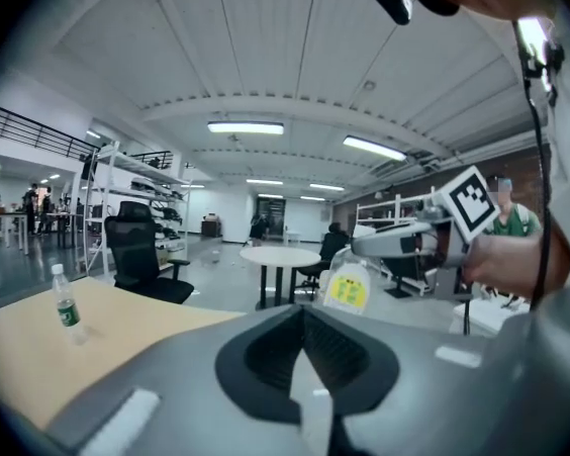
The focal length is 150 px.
Operator: The spot at pixel 274,218 vs the held bottle seen at 347,287, which is nearer the lens?
a) the spot at pixel 274,218
b) the held bottle seen at 347,287
Robot: b
Operator: 5 m: is the spot at pixel 321,252 farther than that from the camera?
a) No
b) Yes
Robot: a
Operator: What distance is the spot at pixel 314,181 from the camera at?
a) 7.9 m
b) 4.8 m
Robot: b
Operator: Does the camera see the spot at pixel 218,277 at a greater distance than the spot at pixel 200,110?
a) Yes
b) No
Robot: a
Operator: Along the camera's viewing axis, how much farther is the spot at pixel 205,165 than the spot at pixel 286,110?
a) 2.4 m
b) 1.4 m
Robot: a
Operator: In three-dimensional space, how far apart are the spot at pixel 314,181 and the held bottle seen at 347,287?
a) 0.7 m
b) 2.6 m
c) 5.0 m
d) 1.3 m
Robot: c
